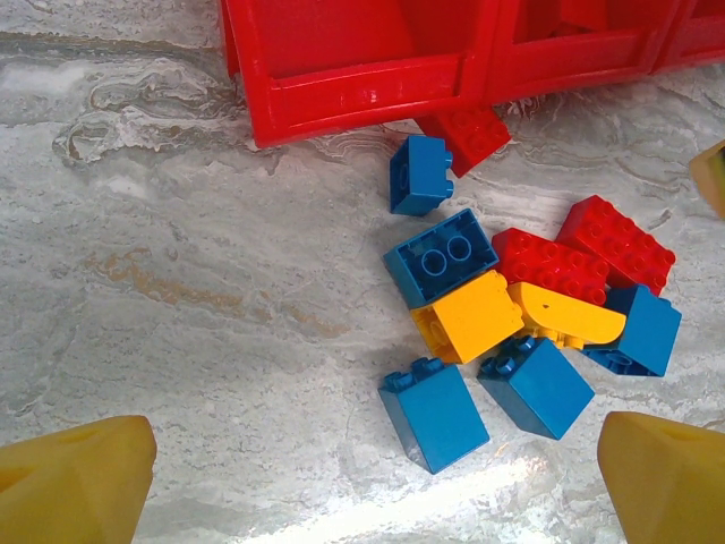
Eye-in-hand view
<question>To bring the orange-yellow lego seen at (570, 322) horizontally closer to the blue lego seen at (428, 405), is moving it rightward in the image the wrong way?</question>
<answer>yes</answer>
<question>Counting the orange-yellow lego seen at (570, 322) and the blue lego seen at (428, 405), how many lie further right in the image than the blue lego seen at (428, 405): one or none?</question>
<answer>one</answer>
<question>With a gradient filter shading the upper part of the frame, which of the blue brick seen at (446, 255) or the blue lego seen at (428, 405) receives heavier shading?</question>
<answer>the blue brick</answer>
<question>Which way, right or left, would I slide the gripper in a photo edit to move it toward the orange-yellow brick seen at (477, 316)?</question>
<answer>right</answer>
